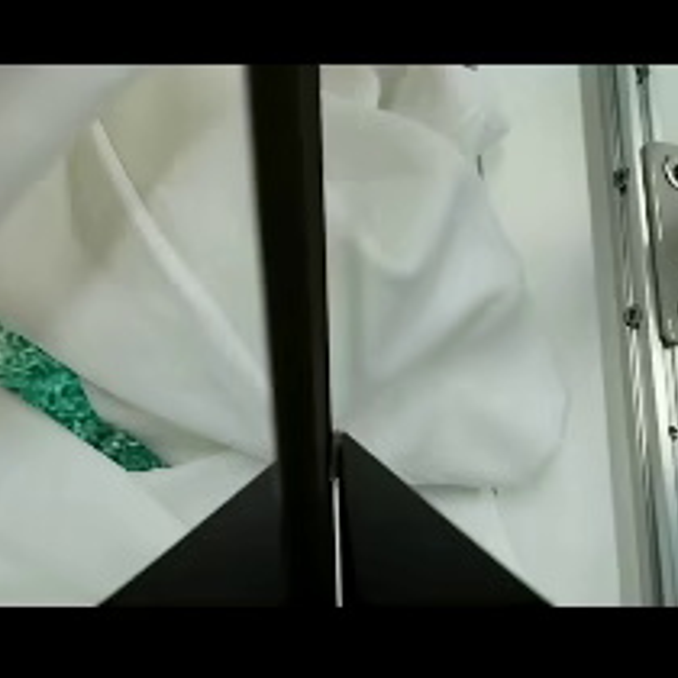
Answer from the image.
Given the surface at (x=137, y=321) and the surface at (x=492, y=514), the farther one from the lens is the surface at (x=492, y=514).
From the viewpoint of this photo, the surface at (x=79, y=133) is 27.9 centimeters away.
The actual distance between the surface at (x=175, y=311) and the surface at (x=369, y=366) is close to 6.9 centimeters.
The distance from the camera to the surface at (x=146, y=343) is 26.4 centimeters.
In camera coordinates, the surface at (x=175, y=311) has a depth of 26.5 centimeters.
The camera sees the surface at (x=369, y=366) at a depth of 26.1 centimeters.
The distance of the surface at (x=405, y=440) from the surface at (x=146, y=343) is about 9.8 centimeters.
